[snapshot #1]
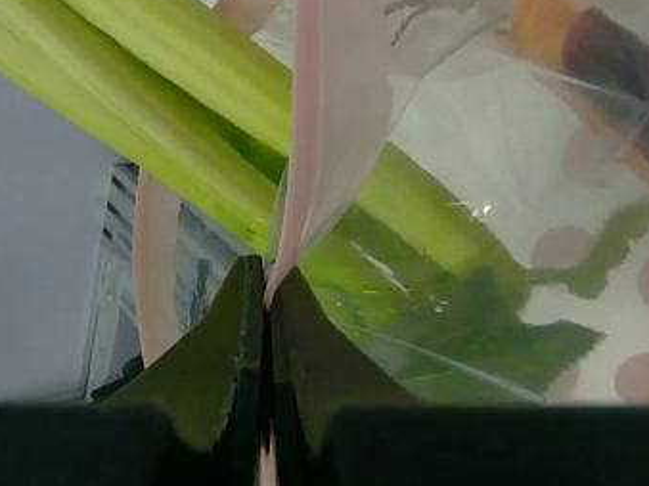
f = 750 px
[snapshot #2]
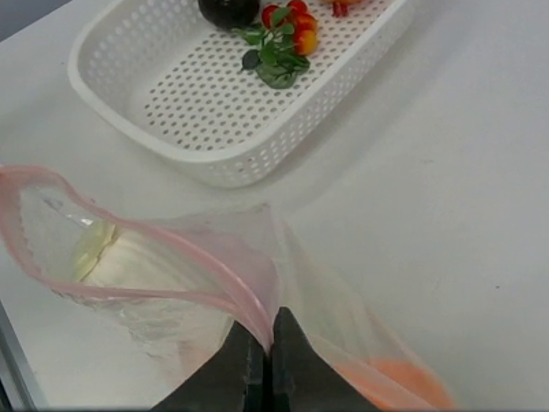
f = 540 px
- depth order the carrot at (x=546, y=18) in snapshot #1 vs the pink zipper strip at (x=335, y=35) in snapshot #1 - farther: the carrot
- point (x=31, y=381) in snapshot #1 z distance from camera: 808 mm
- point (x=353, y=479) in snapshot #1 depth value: 34 mm
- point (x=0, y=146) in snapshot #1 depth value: 646 mm
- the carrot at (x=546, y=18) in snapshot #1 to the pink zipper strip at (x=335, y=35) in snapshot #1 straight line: 209 mm
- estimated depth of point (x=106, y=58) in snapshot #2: 546 mm
